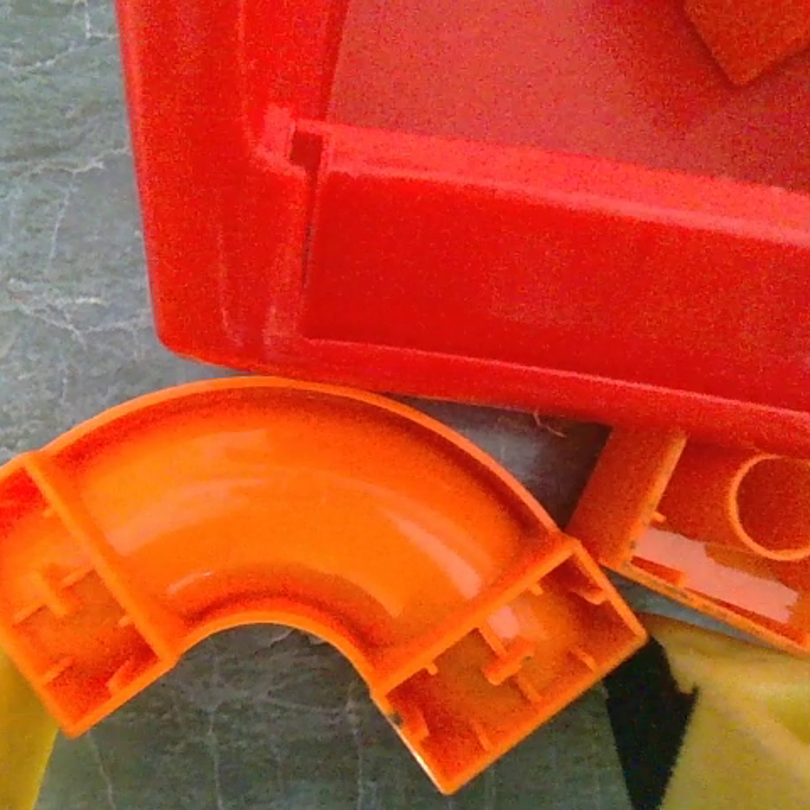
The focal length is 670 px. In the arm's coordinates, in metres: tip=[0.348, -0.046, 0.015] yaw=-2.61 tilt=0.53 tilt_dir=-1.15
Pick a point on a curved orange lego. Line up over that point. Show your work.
Curved orange lego: at (203, 510)
Going straight down, the gripper lands at: (336, 652)
Gap right in the picture ≈ -0.016 m
Gap up in the picture ≈ 0.021 m
Picture right, in the arm's axes = (cos(yaw), sin(yaw)) = (cos(-2.61), sin(-2.61)) = (-0.862, -0.507)
Picture up, in the arm's axes = (-sin(yaw), cos(yaw)) = (0.507, -0.862)
Move = gap right × picture right + gap up × picture up = -0.016 × (-0.862, -0.507) + 0.021 × (0.507, -0.862) = (0.024, -0.010) m
Goal = tip + move = (0.348, -0.046) + (0.024, -0.010) = (0.372, -0.056) m
Length of the move = √(0.024² + (-0.010)²) = 0.026 m
Lined up to begin with (within 0.02 m)? 0.026 ≥ 0.02, so no
